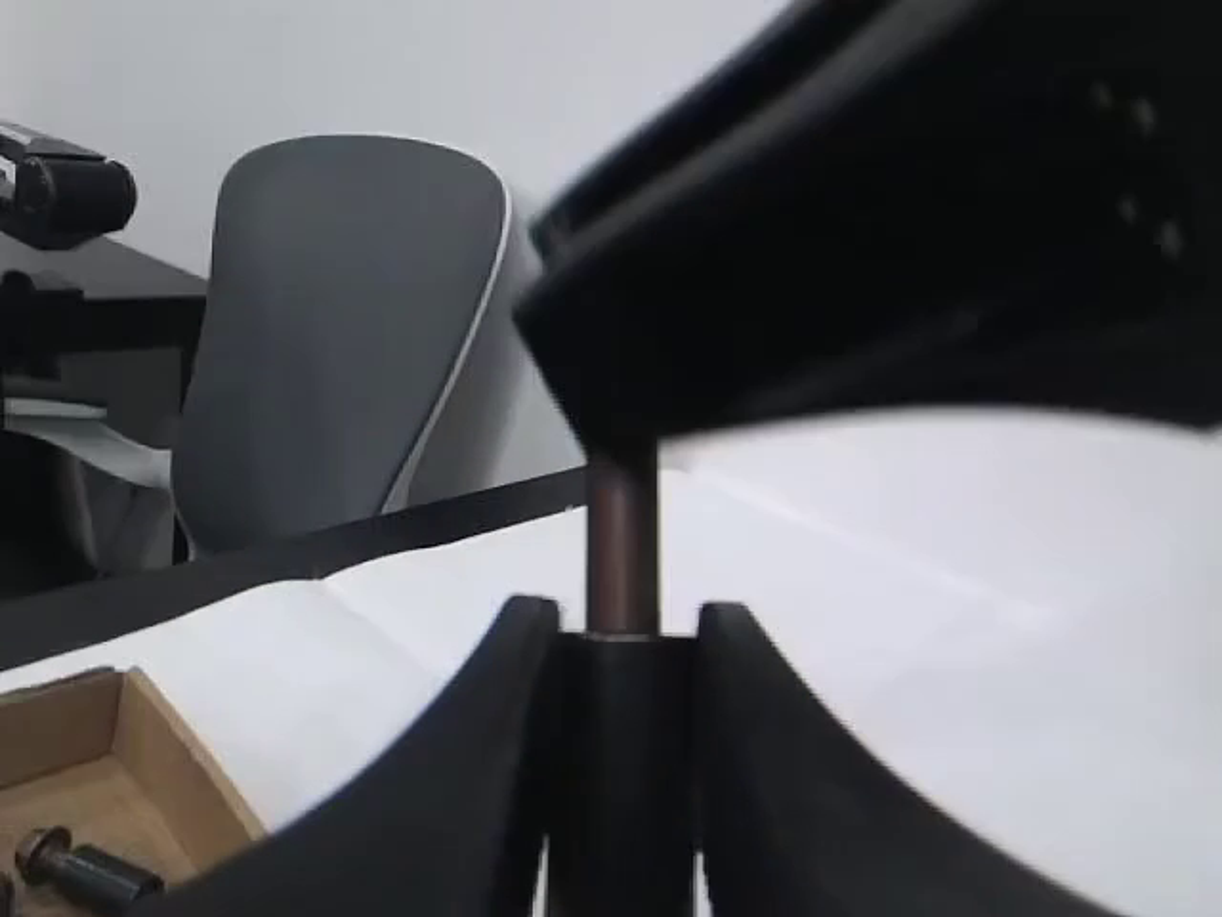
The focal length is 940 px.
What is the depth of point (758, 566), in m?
0.700
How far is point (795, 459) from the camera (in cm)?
81.8
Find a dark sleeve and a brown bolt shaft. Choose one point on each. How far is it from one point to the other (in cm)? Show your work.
Dark sleeve: at (621, 734), depth ~ 10.3 cm
Brown bolt shaft: at (615, 545), depth ~ 11.0 cm
Gap across the image ~ 2.0 cm
Depth gap = 11.0 - 10.3 = 0.7 cm
Total distance = sqrt(gap across the image**2 + depth gap**2) = sqrt(2.0**2 + 0.7**2) = 2.1 cm
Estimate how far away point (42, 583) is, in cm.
184.0
